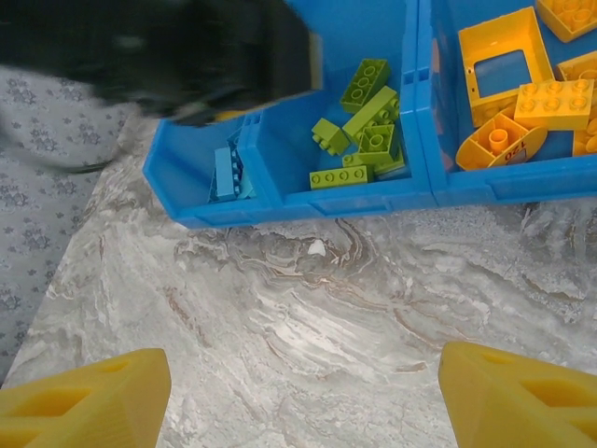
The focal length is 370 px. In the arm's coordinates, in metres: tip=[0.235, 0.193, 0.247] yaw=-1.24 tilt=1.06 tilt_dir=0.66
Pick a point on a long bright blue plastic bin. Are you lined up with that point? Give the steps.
Long bright blue plastic bin: at (552, 176)
Spot straight below the gripper: (463, 405)
Gap right in the image ≈ 0.099 m
Gap up in the image ≈ 0.133 m
Image right, in the arm's axes = (cos(yaw), sin(yaw)) = (cos(-1.24), sin(-1.24)) = (0.325, -0.946)
Image up, in the arm's axes = (-sin(yaw), cos(yaw)) = (0.946, 0.325)
Move = gap right × image right + gap up × image up = 0.099 × (0.325, -0.946) + 0.133 × (0.946, 0.325) = (0.158, -0.050) m
Target = tip + move = (0.235, 0.193) + (0.158, -0.050) = (0.393, 0.143) m
Length of the move = √(0.158² + (-0.050)²) = 0.166 m
Lined up (within 0.02 m)? 0.166 ≥ 0.02, so no
